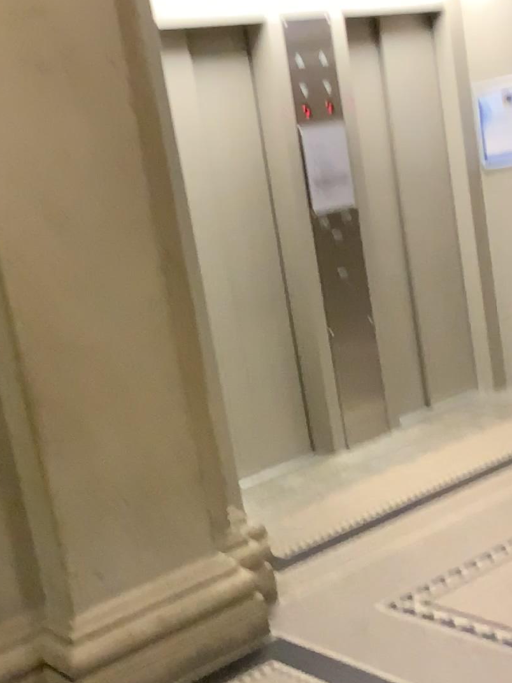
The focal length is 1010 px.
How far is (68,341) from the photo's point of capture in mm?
2921

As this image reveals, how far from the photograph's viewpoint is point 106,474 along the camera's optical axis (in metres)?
3.01

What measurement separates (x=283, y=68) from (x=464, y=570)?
2682 mm

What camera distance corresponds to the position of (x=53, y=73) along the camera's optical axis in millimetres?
2867

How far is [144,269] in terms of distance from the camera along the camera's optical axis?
122 inches

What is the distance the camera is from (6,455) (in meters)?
2.93

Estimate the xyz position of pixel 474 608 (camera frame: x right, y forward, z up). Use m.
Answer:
(0.69, 3.20, -0.85)

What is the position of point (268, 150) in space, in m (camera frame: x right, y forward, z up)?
(0.06, 5.05, 0.95)

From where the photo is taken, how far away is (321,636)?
3.19 metres

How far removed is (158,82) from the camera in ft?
11.3

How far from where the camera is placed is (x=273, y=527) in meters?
4.22

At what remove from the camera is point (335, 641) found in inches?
124

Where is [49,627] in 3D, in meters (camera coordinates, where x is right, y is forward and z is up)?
(-0.61, 2.92, -0.85)
